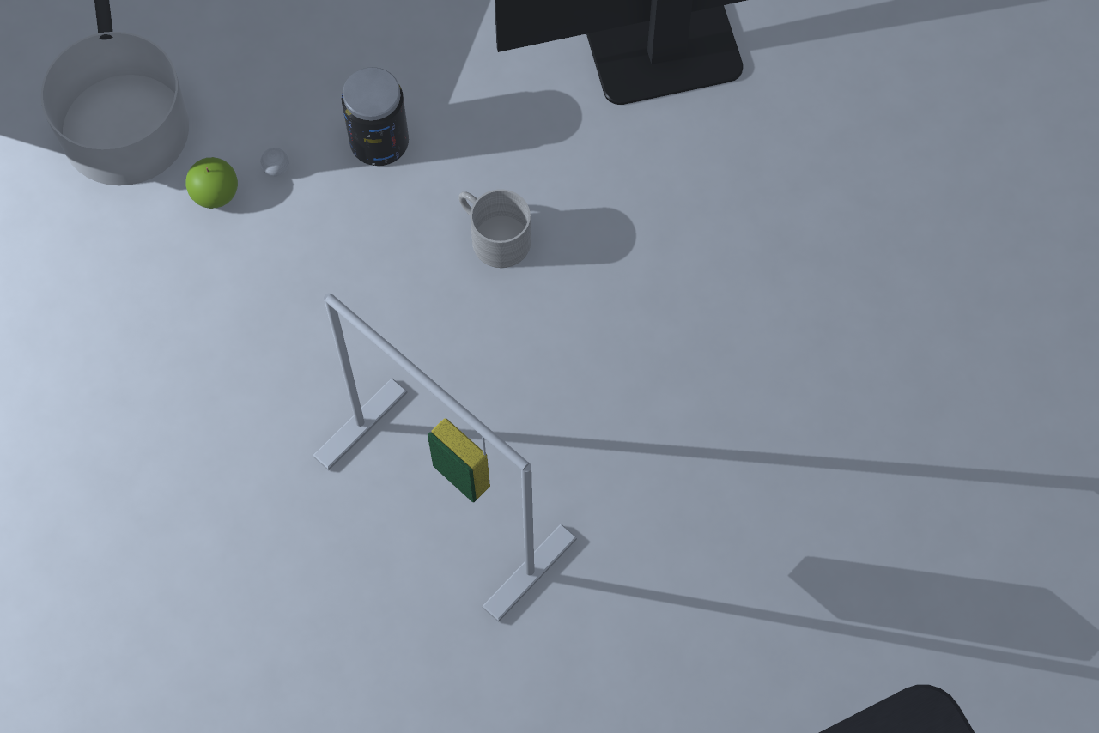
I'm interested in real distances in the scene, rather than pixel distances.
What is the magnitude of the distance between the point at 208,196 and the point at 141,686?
2.359 feet

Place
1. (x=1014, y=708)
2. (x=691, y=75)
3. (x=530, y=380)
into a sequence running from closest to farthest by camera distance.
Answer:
(x=1014, y=708) → (x=530, y=380) → (x=691, y=75)

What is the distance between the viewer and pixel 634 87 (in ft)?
9.683

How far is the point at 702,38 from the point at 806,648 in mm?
969

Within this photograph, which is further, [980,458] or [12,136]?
[12,136]

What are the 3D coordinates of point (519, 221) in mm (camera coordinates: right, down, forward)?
(-44, -215, 2867)

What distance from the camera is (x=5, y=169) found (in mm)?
2909

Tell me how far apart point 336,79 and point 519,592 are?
0.869m

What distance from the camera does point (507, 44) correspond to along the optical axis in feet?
9.409

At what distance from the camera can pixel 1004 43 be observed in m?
2.994

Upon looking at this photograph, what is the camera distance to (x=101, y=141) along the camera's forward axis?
292.3cm

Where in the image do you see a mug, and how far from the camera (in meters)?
(499,227), 2.865 meters

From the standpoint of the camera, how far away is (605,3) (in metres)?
2.830

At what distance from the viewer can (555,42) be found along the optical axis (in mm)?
2995

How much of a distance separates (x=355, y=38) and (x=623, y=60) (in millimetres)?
419

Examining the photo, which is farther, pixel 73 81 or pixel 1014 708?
pixel 73 81

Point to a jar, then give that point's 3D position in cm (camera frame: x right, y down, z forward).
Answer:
(375,116), at (-25.0, -36.0, 277.7)

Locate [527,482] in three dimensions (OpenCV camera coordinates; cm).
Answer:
(-2.6, 13.8, 229.9)

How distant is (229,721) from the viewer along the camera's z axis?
2582 millimetres
